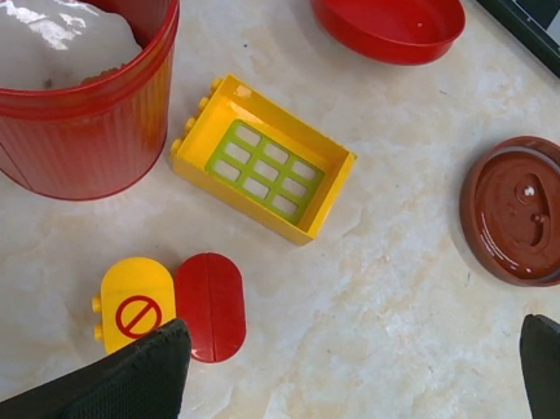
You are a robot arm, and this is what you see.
Which half of the photo would a careless crop have to discard to lose the part of the red bowl at 388,10, right or left?
(a) right
(b) left
=> a
To tow the red bowl at 388,10 closer to the centre of the photo, which side of it should the rope be tied to, right or left?
(a) right
(b) left
=> b
